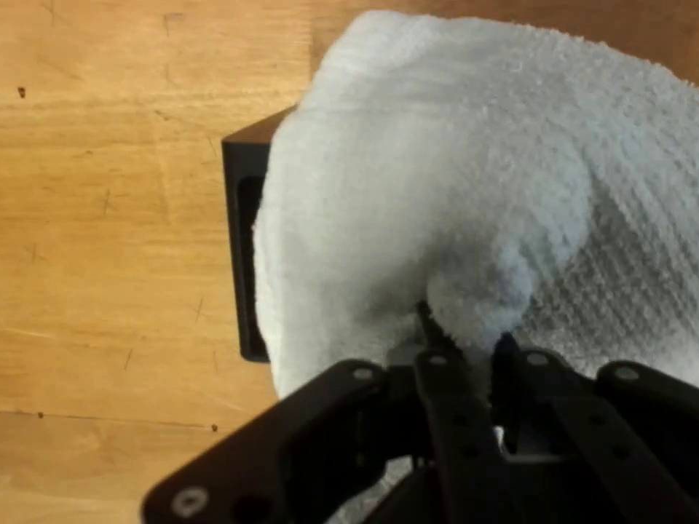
The point at (592, 433) is at a depth of 93 millimetres.
The vector from the point at (76, 179) to the point at (592, 433) has a length of 322 millimetres.
The point at (56, 368) and the point at (180, 105) sit about 217 millimetres from each other.
The distance between the lens and the point at (184, 244) is 332 millimetres.
Between the point at (385, 202) and the point at (56, 368), the one that lies farther from the camera is the point at (56, 368).
From the viewpoint of this photo, the point at (76, 179) is 326 millimetres away.
Relative to the camera, the point at (477, 213) sits at a depth of 136 millimetres.
The point at (180, 105) sits 299 millimetres from the camera.
